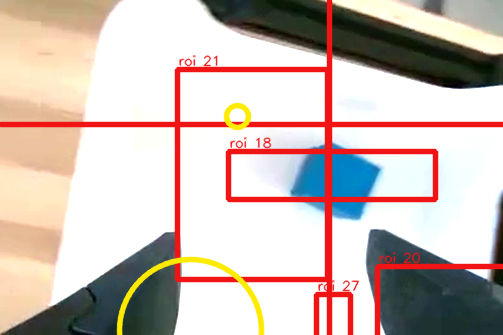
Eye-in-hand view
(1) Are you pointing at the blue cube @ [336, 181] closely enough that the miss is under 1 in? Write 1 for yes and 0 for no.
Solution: 0
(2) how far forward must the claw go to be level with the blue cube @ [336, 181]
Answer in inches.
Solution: 4.1
